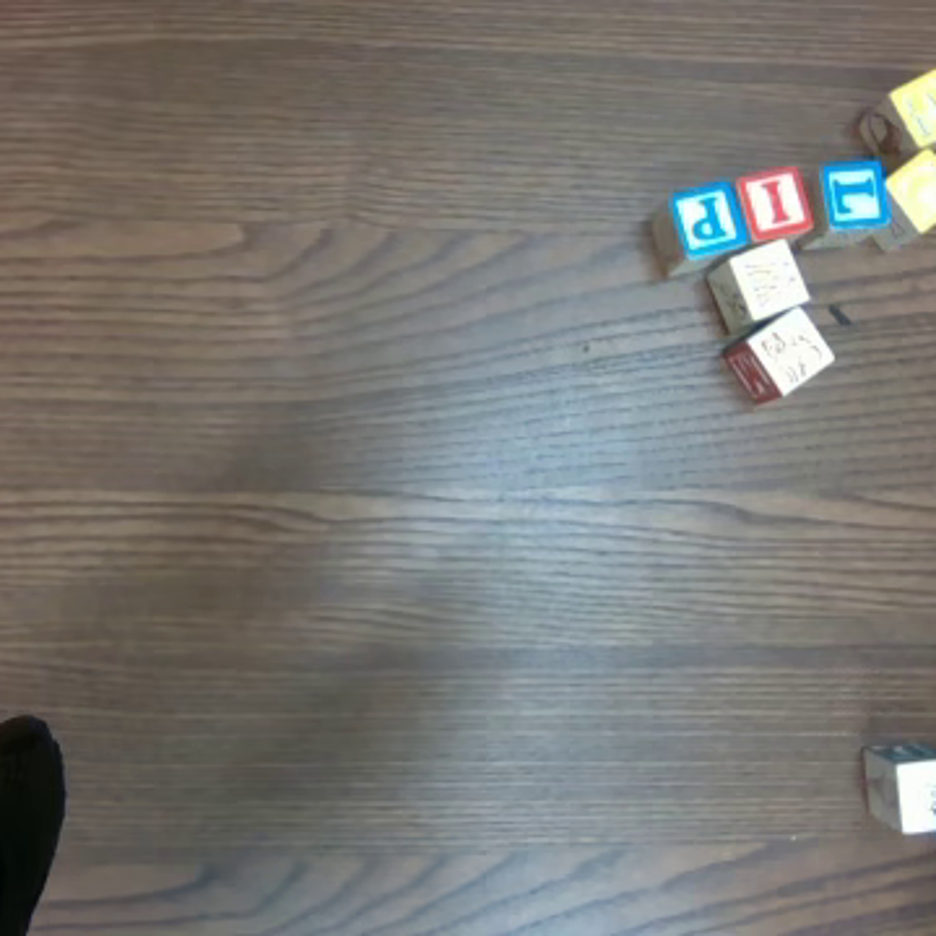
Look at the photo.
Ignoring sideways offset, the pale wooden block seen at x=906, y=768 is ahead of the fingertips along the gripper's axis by 0.20 m.
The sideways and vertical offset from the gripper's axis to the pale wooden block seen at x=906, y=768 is 0.18 m to the right and 0.21 m down.
